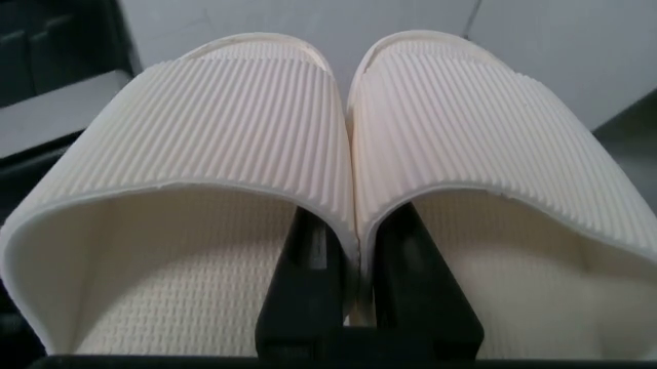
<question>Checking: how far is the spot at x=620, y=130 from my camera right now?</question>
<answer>Roughly 49.6 cm</answer>
